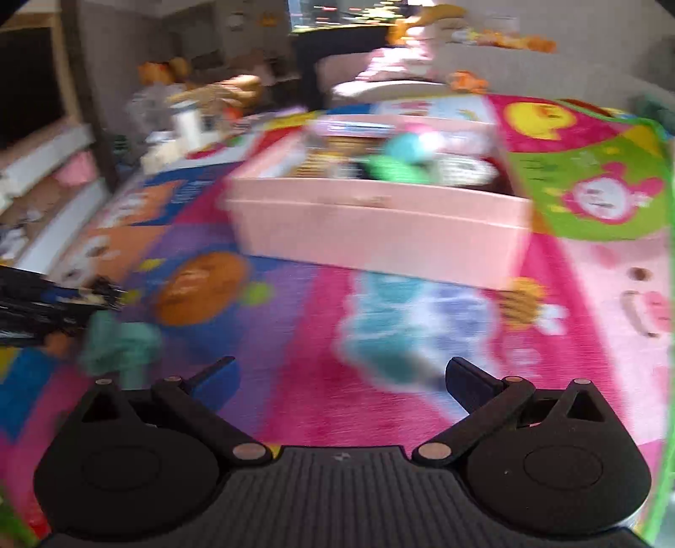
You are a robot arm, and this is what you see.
The green toy near (118, 341) or the point at (306, 55), which one's closer? Answer: The green toy near (118, 341)
Which of these two is further from the camera: the point at (346, 497), the pink box near (380, 228)? Answer: The pink box near (380, 228)
Okay, the point at (570, 297) versus the point at (95, 243): which one's closer to the camera? Answer: The point at (570, 297)
Tell me the distance from the viewpoint to the point at (579, 310). Answer: 172 millimetres
Quick sanity check: the point at (412, 249) more than 300 millimetres out from the camera? Answer: No
how far away is the point at (333, 232) from the camera in this shot Answer: 210 millimetres
what's the real distance the point at (306, 55) to the green toy near (118, 341) Answer: 2460 millimetres
